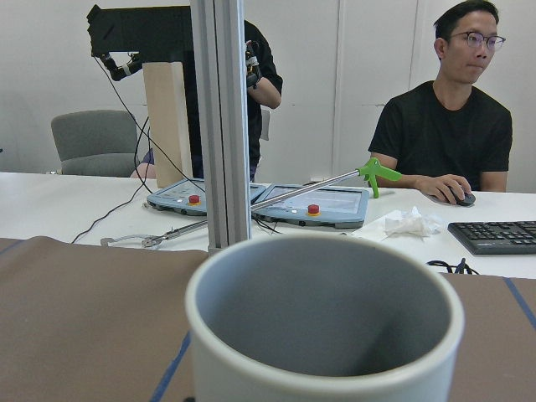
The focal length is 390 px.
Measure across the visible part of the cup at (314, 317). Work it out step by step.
Real size: about 8.0 cm
Edges: (188, 317), (463, 317)
Size in pixels = 463 - 188 = 275 px
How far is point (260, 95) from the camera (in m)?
1.61
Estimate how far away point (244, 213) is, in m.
0.56
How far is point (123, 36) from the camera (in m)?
1.14
